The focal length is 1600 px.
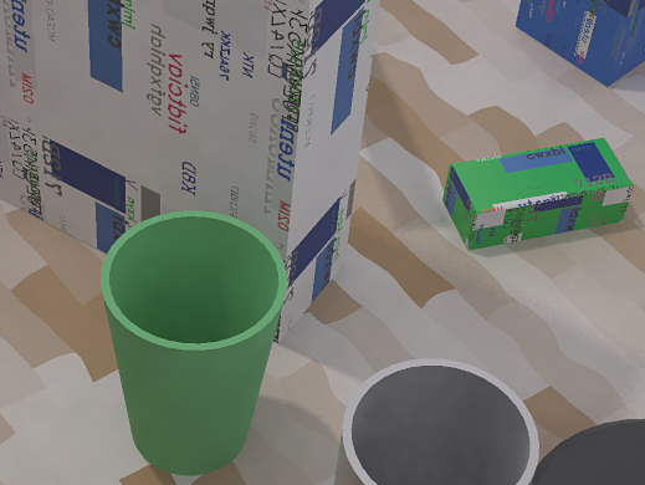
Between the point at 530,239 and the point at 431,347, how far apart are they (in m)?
0.082

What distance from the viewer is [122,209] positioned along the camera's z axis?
2.218 ft

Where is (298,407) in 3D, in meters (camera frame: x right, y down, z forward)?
(-0.010, 0.068, 0.656)

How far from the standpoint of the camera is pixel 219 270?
0.614 m

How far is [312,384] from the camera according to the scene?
2.179 feet

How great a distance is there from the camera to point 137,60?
0.610 meters

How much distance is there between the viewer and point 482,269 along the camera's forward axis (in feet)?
2.349

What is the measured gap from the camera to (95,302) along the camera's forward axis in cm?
68.5

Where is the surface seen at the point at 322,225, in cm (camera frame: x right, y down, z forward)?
(0.0, -0.7, 65.9)

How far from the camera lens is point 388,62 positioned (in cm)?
80.6

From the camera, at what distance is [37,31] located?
631mm

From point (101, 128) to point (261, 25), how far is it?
114 mm

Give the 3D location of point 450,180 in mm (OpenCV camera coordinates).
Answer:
(58, -28, 727)

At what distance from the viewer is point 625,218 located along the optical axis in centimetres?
74.5
